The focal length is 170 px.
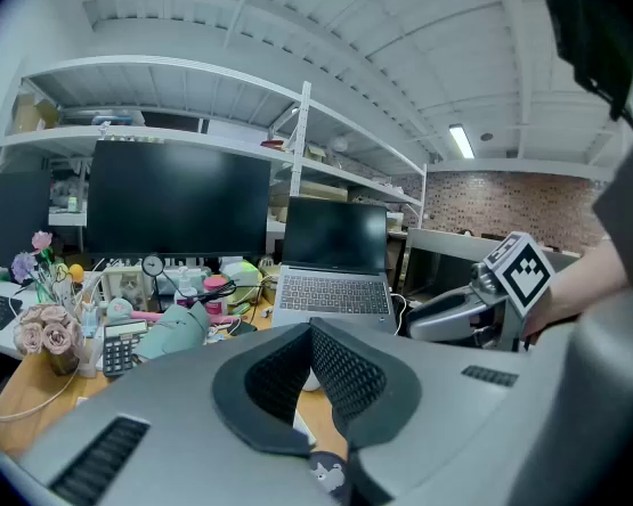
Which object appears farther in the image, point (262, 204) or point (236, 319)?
point (262, 204)

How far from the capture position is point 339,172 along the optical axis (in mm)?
1115

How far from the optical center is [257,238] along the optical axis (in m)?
0.61

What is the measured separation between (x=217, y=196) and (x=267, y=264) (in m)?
0.60

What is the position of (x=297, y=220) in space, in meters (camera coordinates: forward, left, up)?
(0.558, 0.064, 0.108)

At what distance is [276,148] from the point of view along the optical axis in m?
0.86

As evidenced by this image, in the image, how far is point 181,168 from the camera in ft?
1.32

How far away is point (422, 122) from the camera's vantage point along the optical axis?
1989 millimetres

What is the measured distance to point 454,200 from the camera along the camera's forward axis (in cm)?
290.2

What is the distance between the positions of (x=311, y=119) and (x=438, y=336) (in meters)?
1.44

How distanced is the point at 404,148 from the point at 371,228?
3139 millimetres

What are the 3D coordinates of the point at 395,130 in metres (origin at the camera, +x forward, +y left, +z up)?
(2.362, -1.365, 2.051)

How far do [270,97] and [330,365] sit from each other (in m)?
1.30

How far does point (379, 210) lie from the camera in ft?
1.91

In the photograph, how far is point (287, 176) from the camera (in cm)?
124.8

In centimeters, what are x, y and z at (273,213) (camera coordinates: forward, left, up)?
(117.0, 30.7, 27.8)

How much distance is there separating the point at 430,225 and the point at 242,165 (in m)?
3.95

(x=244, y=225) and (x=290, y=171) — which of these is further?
(x=290, y=171)

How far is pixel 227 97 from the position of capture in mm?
776

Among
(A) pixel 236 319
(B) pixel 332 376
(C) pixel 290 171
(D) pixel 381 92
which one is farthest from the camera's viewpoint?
(D) pixel 381 92

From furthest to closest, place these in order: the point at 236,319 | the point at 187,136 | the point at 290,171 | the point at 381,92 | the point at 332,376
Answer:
the point at 381,92 → the point at 290,171 → the point at 187,136 → the point at 236,319 → the point at 332,376

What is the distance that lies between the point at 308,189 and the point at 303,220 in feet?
1.88

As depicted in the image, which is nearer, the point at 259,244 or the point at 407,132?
the point at 259,244
